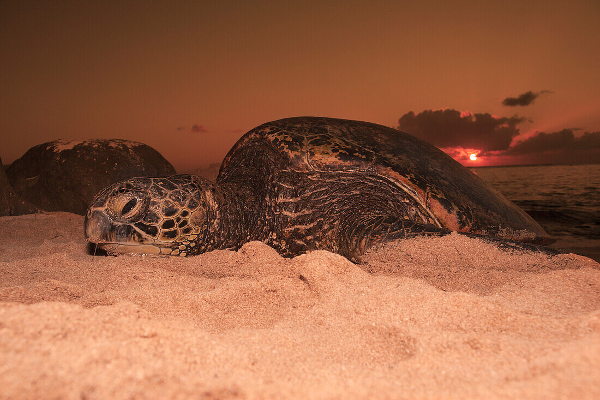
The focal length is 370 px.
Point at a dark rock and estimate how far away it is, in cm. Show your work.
Location: (80, 171)
Edge pixels: (11, 182), (163, 158)
Span in pixels = sqrt((163 - 11)**2 + (182 - 158)**2) = 154 px
Real span ~ 60.0 cm
Distance = focal length * real span / span in pixels = 370 * 60.0 / 154 = 144.2 cm
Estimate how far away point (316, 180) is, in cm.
87.9
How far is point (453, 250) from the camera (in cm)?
66.7
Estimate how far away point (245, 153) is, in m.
1.052
